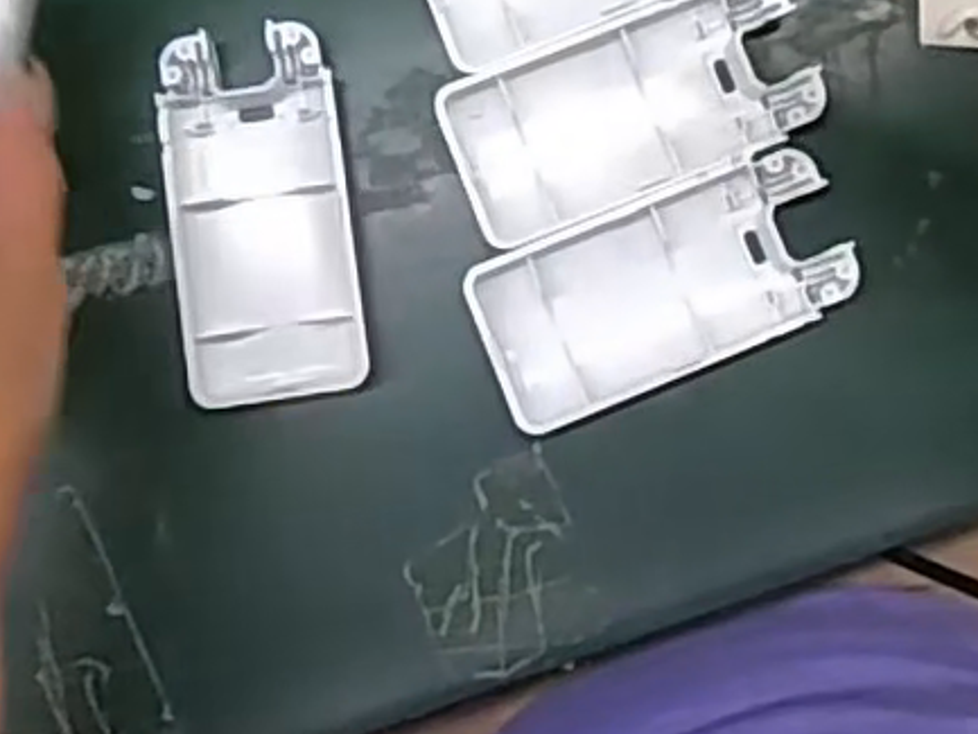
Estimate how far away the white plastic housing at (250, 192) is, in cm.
34.9
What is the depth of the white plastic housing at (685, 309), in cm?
34.9
